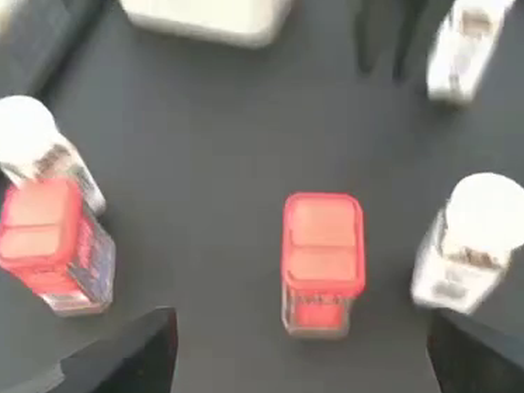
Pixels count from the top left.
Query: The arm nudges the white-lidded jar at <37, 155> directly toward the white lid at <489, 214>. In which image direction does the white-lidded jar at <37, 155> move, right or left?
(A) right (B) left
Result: A
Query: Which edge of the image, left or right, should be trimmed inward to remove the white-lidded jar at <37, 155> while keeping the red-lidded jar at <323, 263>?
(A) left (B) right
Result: A
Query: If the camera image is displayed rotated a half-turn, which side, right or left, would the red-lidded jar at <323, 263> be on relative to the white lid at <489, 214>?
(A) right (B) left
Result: A
